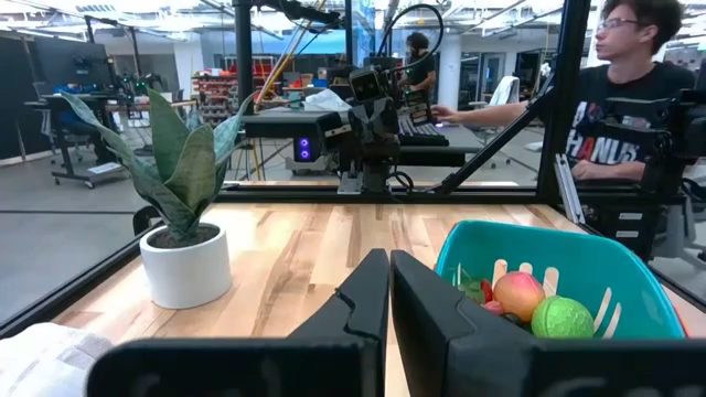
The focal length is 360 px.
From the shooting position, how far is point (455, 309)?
2.67 inches

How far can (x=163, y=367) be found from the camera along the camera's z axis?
3.6 cm

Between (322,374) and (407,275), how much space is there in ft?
0.171

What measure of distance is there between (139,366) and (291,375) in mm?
16

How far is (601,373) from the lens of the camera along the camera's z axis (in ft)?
0.117

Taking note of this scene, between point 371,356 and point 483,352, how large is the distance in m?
0.018

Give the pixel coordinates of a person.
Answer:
(605,85)

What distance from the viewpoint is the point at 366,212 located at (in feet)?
2.378

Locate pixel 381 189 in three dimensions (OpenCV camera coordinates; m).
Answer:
(0.054, -0.029, 0.787)

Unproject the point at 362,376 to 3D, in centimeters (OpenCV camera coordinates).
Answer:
(0.1, 1.8, 3.6)

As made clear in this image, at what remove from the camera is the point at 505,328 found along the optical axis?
0.061 metres

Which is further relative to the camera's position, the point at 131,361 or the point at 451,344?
the point at 451,344

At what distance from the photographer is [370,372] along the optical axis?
1.47 inches

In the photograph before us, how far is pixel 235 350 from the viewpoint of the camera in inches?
1.38

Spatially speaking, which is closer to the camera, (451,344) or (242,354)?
(242,354)

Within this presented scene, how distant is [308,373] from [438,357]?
3.4 cm

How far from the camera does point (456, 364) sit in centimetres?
5.4
